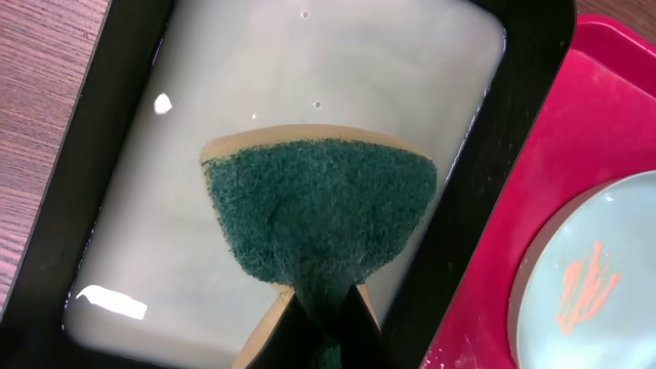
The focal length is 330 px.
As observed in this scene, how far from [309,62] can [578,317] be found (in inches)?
9.95

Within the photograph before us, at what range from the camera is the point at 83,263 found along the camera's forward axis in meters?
0.173

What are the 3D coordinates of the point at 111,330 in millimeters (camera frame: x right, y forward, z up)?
(-120, 181, -80)

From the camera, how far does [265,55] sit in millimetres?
174

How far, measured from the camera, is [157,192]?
0.574ft

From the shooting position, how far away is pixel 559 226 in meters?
0.218

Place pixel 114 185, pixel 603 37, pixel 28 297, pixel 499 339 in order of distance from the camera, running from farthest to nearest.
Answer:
pixel 499 339
pixel 603 37
pixel 114 185
pixel 28 297

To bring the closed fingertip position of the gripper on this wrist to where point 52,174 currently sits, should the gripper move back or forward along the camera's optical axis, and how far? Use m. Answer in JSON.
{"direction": "forward", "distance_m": 0.033}

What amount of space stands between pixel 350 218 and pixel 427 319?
4.69 inches

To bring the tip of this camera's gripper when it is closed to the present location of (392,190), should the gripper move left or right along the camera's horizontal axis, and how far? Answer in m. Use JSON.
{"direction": "right", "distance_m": 0.019}

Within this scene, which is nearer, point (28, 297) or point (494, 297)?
point (28, 297)

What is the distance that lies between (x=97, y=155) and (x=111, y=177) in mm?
22

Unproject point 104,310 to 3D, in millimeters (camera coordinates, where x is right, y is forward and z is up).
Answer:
(-122, 179, -68)

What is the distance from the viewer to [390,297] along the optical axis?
0.207m

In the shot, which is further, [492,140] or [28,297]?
[492,140]

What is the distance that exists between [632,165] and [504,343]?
14.9 centimetres

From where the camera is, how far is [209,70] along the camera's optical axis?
17.0 cm

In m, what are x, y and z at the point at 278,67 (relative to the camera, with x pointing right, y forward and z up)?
(-0.027, 0.176, 0.063)

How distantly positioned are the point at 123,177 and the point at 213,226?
0.169 ft

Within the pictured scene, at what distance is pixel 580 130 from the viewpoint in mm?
212

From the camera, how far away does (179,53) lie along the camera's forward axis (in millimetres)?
166

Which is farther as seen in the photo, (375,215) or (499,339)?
(499,339)

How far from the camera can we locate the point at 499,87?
189mm

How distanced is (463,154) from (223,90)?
0.459 feet

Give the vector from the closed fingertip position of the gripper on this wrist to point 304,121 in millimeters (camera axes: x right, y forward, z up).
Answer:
(-12, 87, 69)

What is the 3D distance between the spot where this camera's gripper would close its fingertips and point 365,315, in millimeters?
24

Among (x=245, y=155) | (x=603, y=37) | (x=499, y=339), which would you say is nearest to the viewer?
(x=245, y=155)
